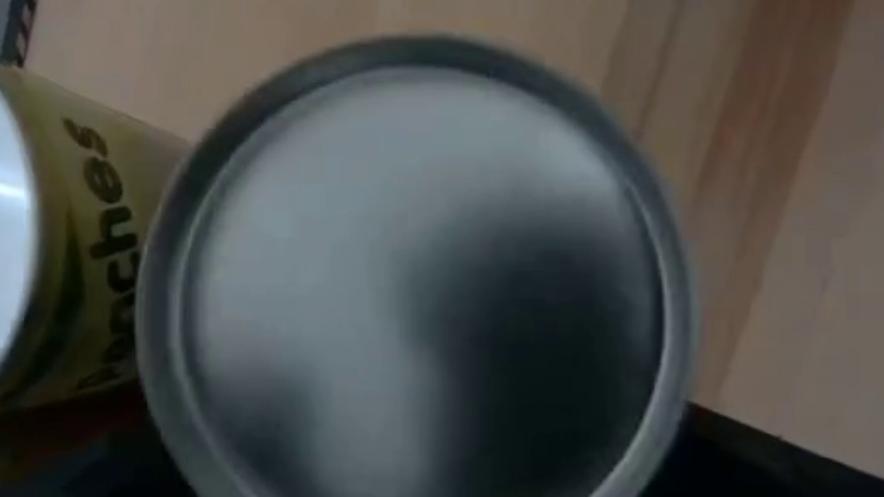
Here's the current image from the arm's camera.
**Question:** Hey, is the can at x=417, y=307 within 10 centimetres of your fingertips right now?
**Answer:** Yes.

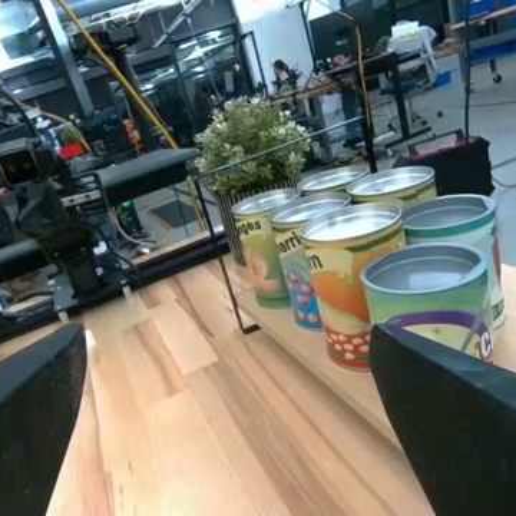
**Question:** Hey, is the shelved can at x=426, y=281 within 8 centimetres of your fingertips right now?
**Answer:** No.

